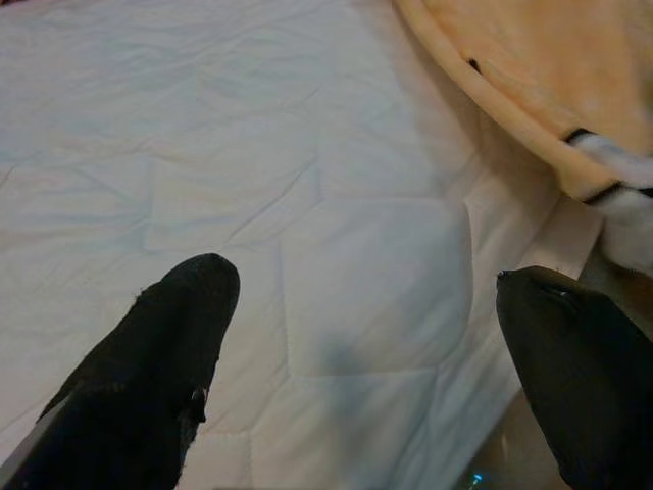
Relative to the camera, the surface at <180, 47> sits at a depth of 0.347 m.
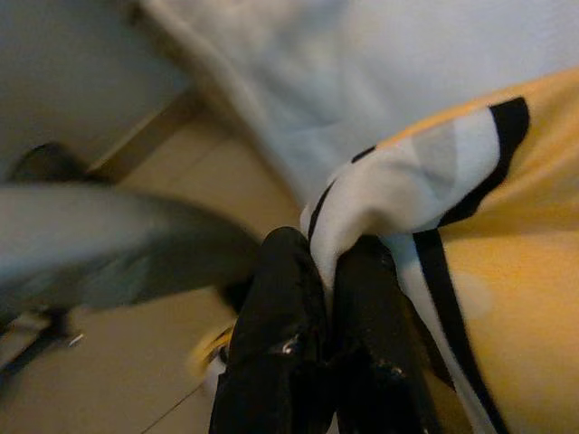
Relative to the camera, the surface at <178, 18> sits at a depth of 0.278 m.
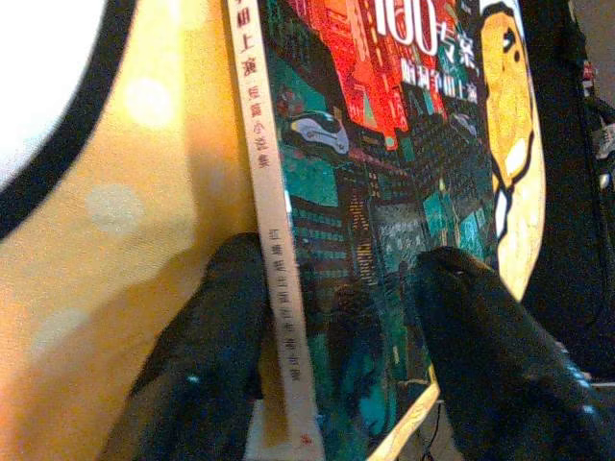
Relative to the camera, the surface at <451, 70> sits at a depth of 0.171 m.
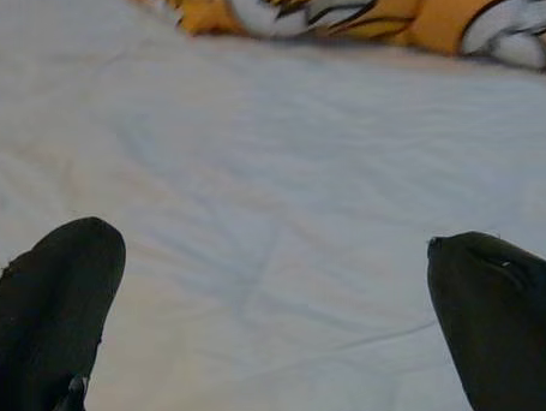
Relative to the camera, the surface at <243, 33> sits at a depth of 0.569 m.
